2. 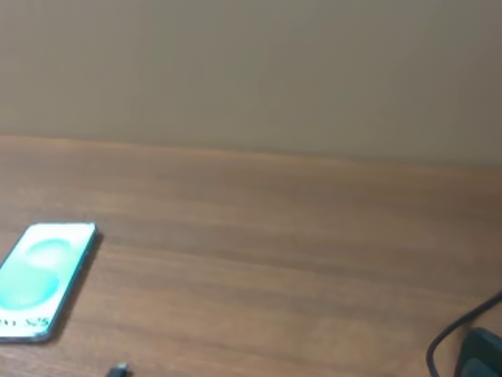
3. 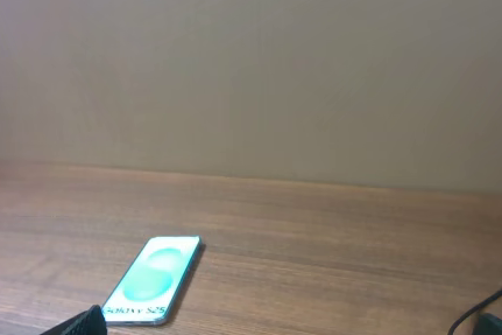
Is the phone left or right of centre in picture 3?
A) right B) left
B)
